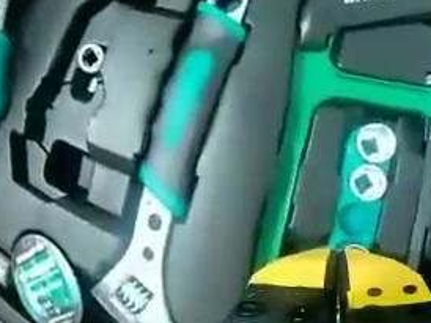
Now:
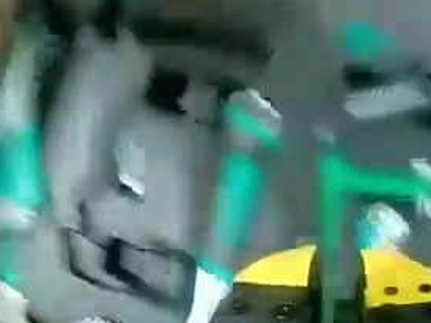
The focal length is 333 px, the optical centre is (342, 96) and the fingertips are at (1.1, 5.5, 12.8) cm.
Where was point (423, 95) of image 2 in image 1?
out of view
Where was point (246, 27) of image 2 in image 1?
out of view
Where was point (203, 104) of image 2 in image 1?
[180, 1]
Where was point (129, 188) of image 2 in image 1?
[87, 88]
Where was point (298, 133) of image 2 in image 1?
[280, 26]
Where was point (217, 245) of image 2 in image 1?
[166, 150]
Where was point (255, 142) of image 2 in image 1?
[226, 32]
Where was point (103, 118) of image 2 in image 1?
[71, 20]
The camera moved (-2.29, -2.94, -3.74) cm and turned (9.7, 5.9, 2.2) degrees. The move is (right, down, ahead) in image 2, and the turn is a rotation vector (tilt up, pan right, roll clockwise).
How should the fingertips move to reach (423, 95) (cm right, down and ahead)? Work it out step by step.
Same point in image 1: out of view, so can't triangulate
Depth ≈ 23.5 cm
Right of the camera = (x - centre x) * depth / focal length = (423 - 342) * 23.5 / 333 = 5.7 cm
Down from the camera = (y - centre y) * depth / focal length = (95 - 96) * 23.5 / 333 = -0.1 cm
Offset = (right, down, depth) - fingertips = (5.7, -0.1, 23.5) - (1.1, 5.5, 12.8) = (4.6, -5.6, 10.7) cm
Between the fingers? no
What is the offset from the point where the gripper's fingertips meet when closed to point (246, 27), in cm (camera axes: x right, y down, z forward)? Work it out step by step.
Same point in image 1: out of view, so can't triangulate
Depth ≈ 22.9 cm
Right of the camera ≈ -7.0 cm
Down from the camera ≈ -4.9 cm
Offset = (right, down, depth) - fingertips = (-7.0, -4.9, 22.9) - (1.1, 5.5, 12.8) = (-8.1, -10.4, 10.1) cm
Between the fingers? no
